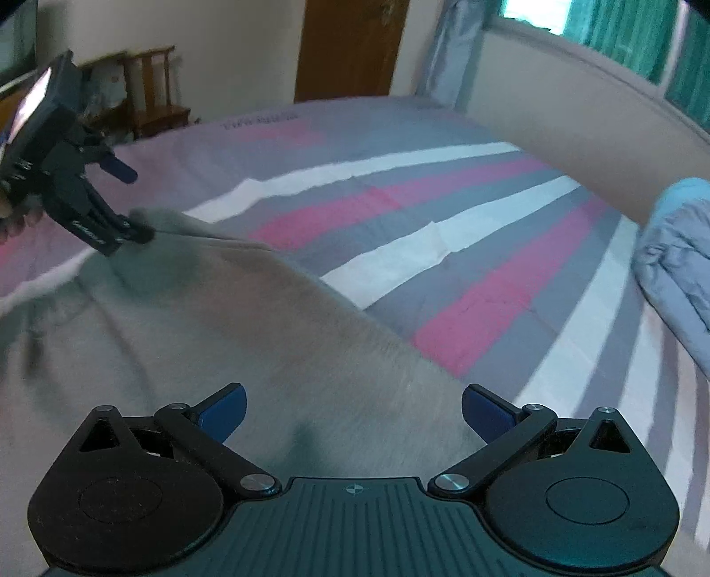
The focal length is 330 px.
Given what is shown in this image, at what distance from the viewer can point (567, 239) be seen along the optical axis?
1.388ft

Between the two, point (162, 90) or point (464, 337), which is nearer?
point (464, 337)

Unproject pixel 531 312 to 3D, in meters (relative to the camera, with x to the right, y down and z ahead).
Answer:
(0.173, 0.004, 0.291)

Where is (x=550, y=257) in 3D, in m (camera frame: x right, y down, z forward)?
(0.253, -0.066, 0.372)

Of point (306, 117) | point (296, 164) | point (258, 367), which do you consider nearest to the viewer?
point (258, 367)

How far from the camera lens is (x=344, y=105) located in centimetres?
70.2

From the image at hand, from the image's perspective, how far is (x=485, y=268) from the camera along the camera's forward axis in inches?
12.91

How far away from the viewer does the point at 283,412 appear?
19.4 cm

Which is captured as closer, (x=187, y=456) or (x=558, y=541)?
(x=558, y=541)

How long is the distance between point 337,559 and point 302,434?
0.155 metres

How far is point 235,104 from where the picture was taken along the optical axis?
1850 millimetres

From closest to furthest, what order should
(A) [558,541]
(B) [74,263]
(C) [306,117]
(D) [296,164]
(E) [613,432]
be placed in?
1. (A) [558,541]
2. (E) [613,432]
3. (B) [74,263]
4. (D) [296,164]
5. (C) [306,117]

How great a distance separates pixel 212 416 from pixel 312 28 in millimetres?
2300

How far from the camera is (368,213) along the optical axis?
365 mm

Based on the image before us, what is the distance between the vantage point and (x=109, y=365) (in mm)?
188

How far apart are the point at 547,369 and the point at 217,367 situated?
26.0 cm

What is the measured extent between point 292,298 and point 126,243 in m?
0.196

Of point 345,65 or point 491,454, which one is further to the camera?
point 345,65

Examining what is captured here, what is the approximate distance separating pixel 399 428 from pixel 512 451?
0.136 metres

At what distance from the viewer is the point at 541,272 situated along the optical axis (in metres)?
0.342

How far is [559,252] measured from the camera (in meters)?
0.387

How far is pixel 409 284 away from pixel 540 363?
0.447 feet

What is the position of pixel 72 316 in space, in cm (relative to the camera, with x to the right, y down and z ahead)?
(-24.2, 0.7, 20.7)
